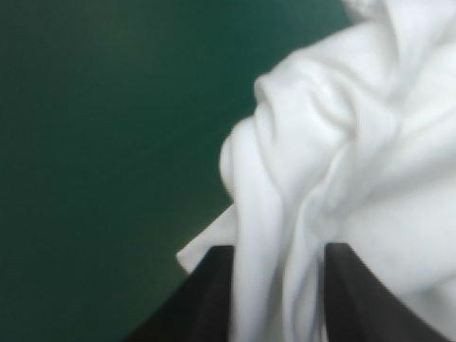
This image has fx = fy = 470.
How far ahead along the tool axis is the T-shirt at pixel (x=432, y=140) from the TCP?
2.3 cm
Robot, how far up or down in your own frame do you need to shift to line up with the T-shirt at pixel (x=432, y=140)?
2.9 cm up
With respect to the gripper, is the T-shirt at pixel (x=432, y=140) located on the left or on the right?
Right
